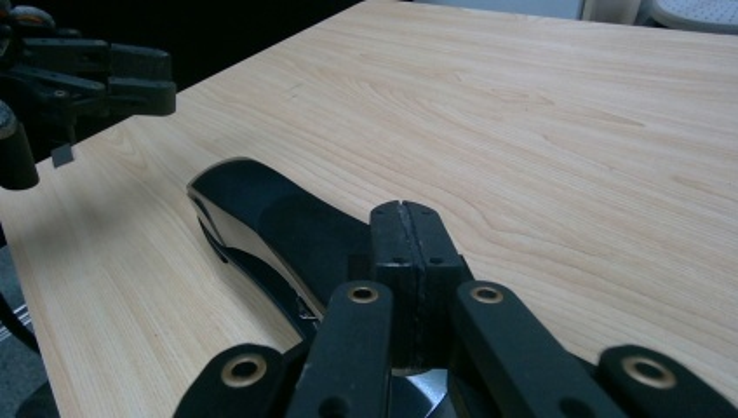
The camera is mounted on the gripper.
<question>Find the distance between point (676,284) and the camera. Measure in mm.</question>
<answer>approx. 201 millimetres</answer>
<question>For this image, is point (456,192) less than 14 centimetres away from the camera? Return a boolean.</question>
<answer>false</answer>
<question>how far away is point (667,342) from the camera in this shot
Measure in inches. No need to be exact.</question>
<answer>approx. 7 inches</answer>
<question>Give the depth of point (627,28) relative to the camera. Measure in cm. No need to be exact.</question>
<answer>approx. 42 centimetres</answer>
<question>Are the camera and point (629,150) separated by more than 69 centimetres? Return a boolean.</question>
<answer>false</answer>
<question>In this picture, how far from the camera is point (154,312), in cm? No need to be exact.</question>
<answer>approx. 25 centimetres</answer>
